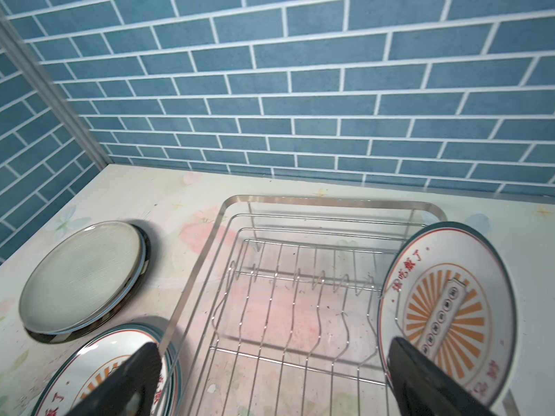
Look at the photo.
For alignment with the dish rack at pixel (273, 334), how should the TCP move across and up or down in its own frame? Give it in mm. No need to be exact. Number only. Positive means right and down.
(6, 210)

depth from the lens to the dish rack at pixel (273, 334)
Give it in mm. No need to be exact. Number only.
344

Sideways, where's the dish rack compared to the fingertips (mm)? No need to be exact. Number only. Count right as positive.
6

